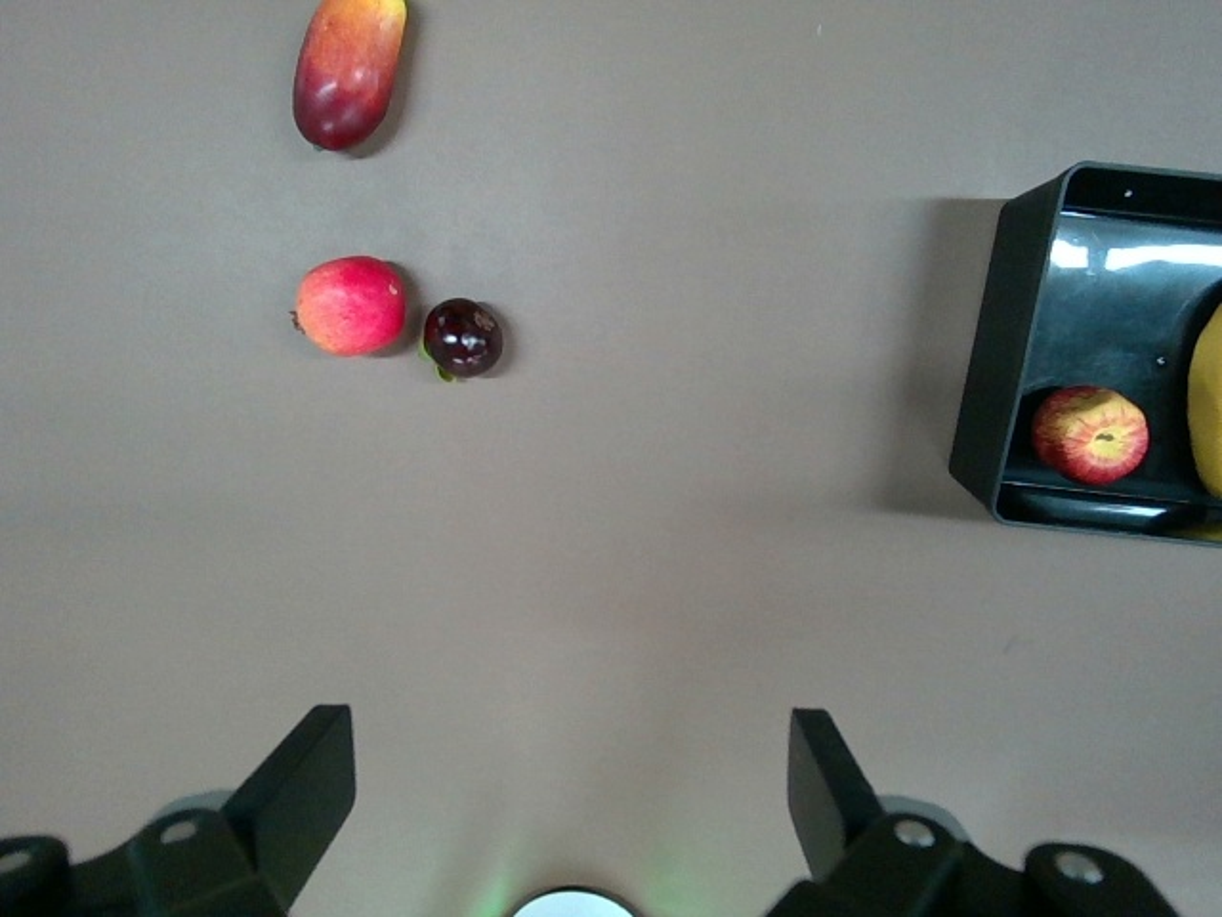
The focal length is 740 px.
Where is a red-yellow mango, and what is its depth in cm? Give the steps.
Position in the image: (354, 37)
Opposite edges: (298, 61), (393, 80)
Span in the image = √((393 − 298)² + (80 − 61)²) = 97 px
Real span ≈ 6.4 cm
Distance from the camera = focal length × real span / span in the image = 740 × 6.4 / 97 = 48.8 cm
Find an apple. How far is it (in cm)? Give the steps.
Position in the image: (1089, 430)
Opposite edges: (1091, 386), (1091, 484)
Span in the image = 484 − 386 = 98 px
Real span ≈ 7.2 cm
Distance from the camera = focal length × real span / span in the image = 740 × 7.2 / 98 = 54.4 cm
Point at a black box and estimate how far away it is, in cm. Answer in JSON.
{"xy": [1104, 268], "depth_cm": 57.1}
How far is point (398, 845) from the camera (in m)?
0.71
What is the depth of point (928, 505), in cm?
61.8
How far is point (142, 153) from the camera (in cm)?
57.8
